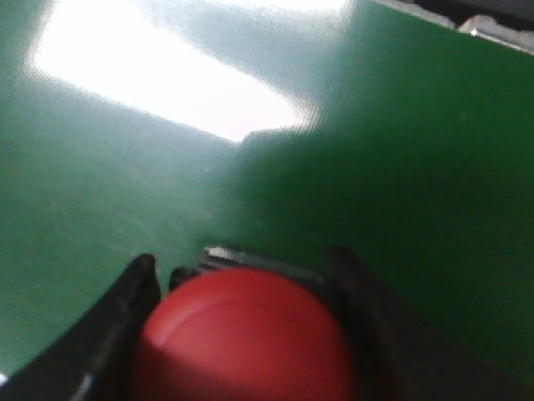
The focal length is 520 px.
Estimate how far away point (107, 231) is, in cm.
16.5
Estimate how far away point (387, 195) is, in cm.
15.5
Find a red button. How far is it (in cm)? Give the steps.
Pixel: (240, 343)
Endpoints: (139, 343), (346, 343)
Size in the image = 346 - 139 = 207 px
Physical size: about 3.5 cm
Depth = focal length * physical size / size in the image = 520 * 3.5 / 207 = 8.8 cm
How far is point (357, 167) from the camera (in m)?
0.156
